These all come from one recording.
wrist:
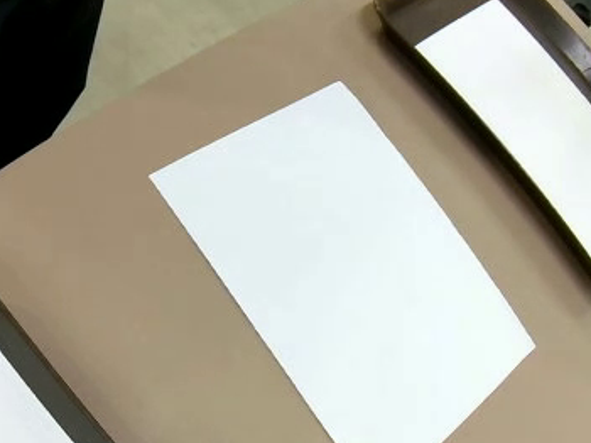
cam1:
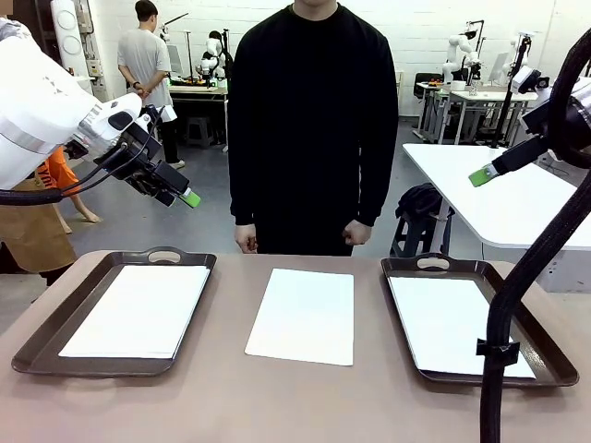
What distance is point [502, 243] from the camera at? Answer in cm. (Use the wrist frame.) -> Its depth is about 55.3 cm.
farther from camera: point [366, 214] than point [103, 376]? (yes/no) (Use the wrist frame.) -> Yes
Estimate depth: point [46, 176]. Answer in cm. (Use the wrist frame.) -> Looks like 41.8 cm.
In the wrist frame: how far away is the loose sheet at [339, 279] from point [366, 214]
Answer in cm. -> It's about 6.6 cm.
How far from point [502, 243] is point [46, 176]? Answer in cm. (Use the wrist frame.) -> About 40.1 cm, straight-line.
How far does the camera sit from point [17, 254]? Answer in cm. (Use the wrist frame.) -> I'd say 38.8 cm.
